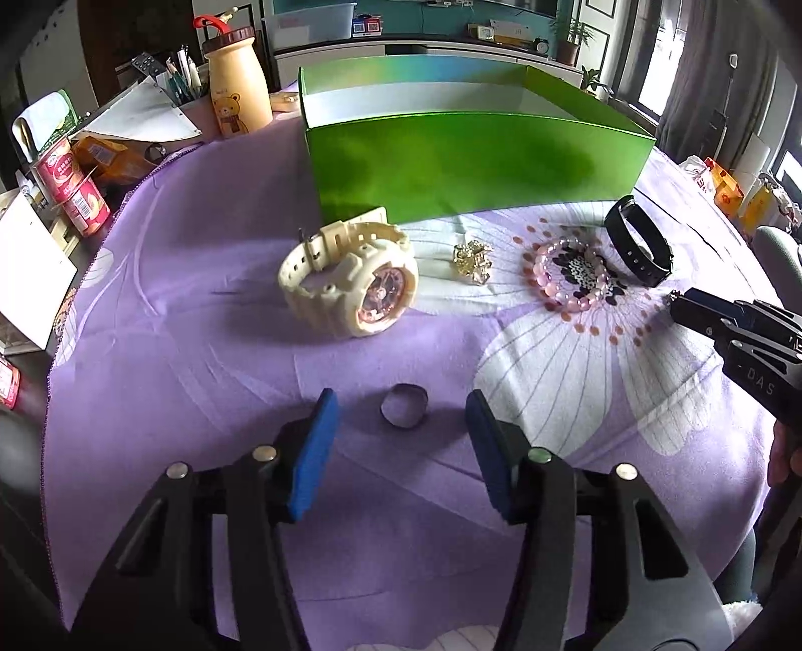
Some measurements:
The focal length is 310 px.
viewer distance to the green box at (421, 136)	0.135 meters.
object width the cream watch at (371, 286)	0.058 meters.
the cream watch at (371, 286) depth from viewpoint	0.124 meters.
